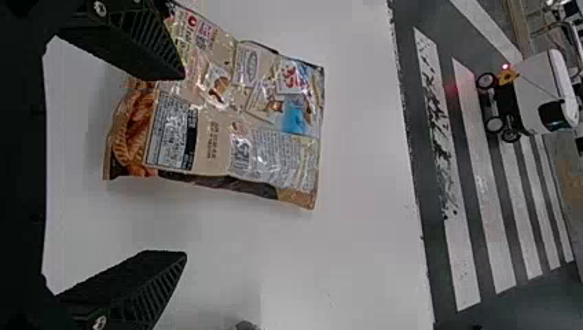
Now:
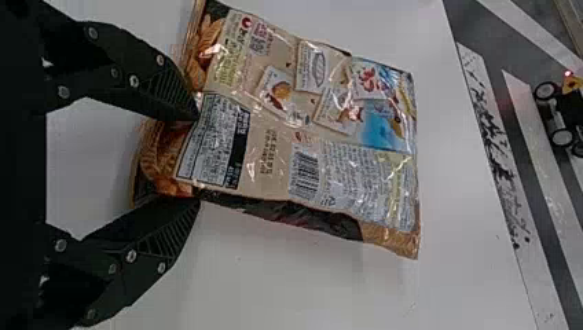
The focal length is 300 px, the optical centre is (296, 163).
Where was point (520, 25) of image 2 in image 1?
[473, 16]
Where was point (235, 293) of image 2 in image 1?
[203, 238]
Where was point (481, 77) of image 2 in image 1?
[433, 63]
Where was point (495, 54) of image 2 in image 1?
[447, 42]
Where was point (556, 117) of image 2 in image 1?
[492, 105]
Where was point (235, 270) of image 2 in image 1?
[203, 223]
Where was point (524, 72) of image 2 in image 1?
[470, 61]
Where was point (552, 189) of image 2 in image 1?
[481, 169]
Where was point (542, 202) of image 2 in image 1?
[471, 181]
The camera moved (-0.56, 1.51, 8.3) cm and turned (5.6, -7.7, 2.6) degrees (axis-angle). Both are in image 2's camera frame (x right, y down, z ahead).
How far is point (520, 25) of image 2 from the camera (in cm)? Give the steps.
Same point in image 1: (473, 16)
Lens distortion: small
Corrected for the turn = (473, 16) rotated by (-5.6, 7.7, -2.6) degrees = (516, 30)
Disparity in y = 30 − 25 = 5 px, too small to triangulate
Estimated depth ≈ 363.9 cm
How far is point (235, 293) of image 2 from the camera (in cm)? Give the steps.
Same point in image 1: (203, 238)
Lens distortion: small
Corrected for the turn = (203, 238) rotated by (-5.6, 7.7, -2.6) degrees = (248, 270)
Disparity in y = 270 − 293 = -23 px
Pixels from centre = 270 − 163 = 107 px
Depth = (focal length × move down − pixels from centre × move ahead) ÷ disparity = (300 × 1.51 − 107 × 8.3) ÷ (-23) = (453 − 888.1) ÷ (-23) = -435.1 ÷ (-23) = 18.9 cm
